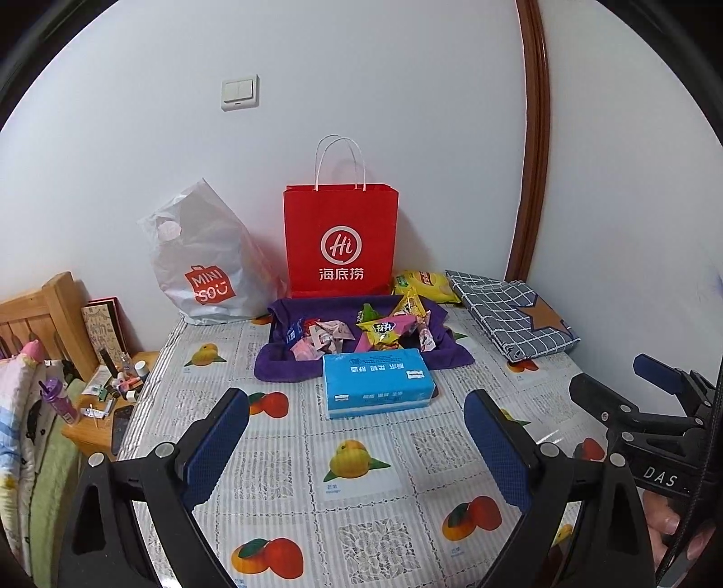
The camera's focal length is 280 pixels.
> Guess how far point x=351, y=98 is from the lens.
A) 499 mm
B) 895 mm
A
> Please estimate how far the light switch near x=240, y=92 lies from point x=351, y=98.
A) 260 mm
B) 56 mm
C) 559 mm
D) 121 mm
A
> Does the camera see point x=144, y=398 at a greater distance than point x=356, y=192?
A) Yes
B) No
B
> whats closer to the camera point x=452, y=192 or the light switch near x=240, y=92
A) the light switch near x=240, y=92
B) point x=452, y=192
A
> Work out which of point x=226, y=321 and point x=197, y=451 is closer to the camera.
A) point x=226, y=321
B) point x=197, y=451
B
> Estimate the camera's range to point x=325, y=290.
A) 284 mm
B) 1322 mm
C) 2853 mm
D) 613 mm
D
